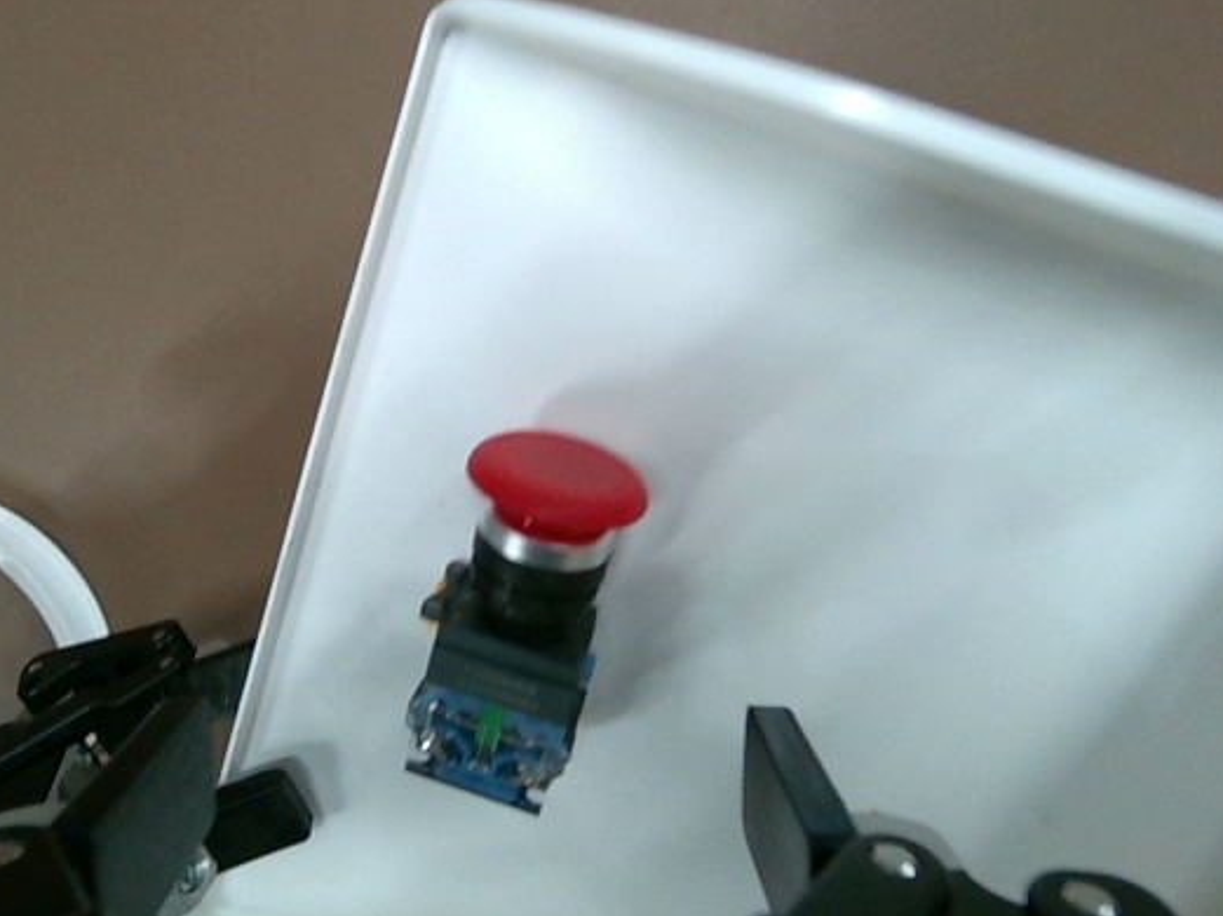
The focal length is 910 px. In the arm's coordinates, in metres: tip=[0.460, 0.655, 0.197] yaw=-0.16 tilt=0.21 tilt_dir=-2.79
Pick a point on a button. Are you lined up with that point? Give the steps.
Button: at (526, 618)
Spot straight below the gripper: (530, 624)
Offset right in the picture ≈ -0.001 m
Offset up in the picture ≈ 0.001 m
Picture right, in the arm's axes = (cos(yaw), sin(yaw)) = (cos(-0.16), sin(-0.16)) = (0.987, -0.159)
Picture up, in the arm's axes = (-sin(yaw), cos(yaw)) = (0.159, 0.987)
Move = offset right × picture right + offset up × picture up = -0.001 × (0.987, -0.159) + 0.001 × (0.159, 0.987) = (-0.001, 0.001) m
Goal = tip + move = (0.460, 0.655) + (-0.001, 0.001) = (0.459, 0.656) m
Length of the move = √((-0.001)² + 0.001²) = 0.001 m
Lined up (within 0.02 m)? 0.001 < 0.02, so yes
